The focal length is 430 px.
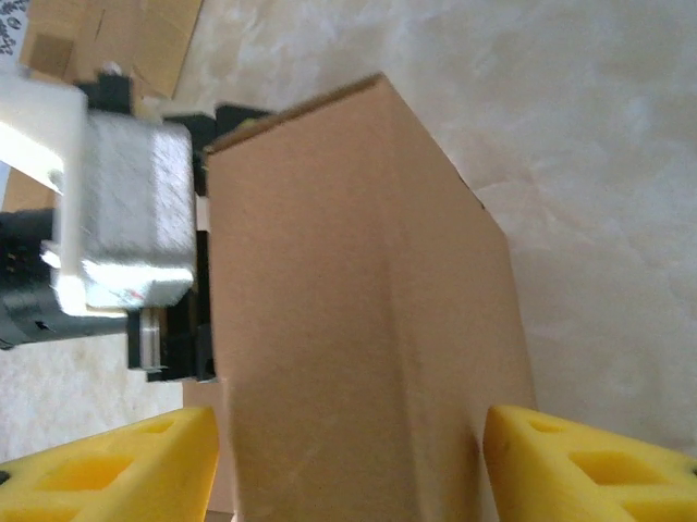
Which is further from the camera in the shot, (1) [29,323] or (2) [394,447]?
(1) [29,323]

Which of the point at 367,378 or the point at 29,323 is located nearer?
the point at 367,378

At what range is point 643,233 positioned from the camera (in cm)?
18.4

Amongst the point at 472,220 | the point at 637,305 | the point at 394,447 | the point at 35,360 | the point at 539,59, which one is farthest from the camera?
the point at 35,360

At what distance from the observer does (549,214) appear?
0.205 meters

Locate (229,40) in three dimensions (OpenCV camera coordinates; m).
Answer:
(-0.102, -0.193, 0.363)

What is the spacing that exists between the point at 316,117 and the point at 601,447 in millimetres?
82

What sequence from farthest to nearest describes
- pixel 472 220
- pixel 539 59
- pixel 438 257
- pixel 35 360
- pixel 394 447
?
pixel 35 360
pixel 539 59
pixel 472 220
pixel 438 257
pixel 394 447

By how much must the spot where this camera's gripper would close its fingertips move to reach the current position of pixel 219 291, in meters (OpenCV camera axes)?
(-0.030, -0.029, 0.005)

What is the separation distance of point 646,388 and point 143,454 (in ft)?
0.625

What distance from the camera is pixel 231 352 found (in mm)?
94

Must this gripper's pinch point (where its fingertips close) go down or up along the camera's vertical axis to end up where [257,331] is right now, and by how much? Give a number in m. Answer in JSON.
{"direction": "up", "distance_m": 0.021}

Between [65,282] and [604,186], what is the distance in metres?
0.210

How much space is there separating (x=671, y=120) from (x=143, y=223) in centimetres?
21.2

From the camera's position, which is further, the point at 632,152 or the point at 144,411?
the point at 144,411

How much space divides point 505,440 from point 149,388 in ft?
1.133

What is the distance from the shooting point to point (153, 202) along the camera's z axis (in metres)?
0.101

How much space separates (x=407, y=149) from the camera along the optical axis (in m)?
0.092

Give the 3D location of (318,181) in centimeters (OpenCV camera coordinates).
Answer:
(-0.6, -1.8, 9.0)

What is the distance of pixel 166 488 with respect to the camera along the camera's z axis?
0.069m

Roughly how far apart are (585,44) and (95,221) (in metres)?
0.228

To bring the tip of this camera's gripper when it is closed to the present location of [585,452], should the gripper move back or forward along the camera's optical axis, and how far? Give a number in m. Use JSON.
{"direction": "back", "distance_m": 0.023}

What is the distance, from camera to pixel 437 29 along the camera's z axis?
0.832 feet

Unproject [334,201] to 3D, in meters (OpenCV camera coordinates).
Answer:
(-0.003, -0.013, 0.087)

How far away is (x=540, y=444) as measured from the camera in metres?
0.071

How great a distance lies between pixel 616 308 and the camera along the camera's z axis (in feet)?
0.607

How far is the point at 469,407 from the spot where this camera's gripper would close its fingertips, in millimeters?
29
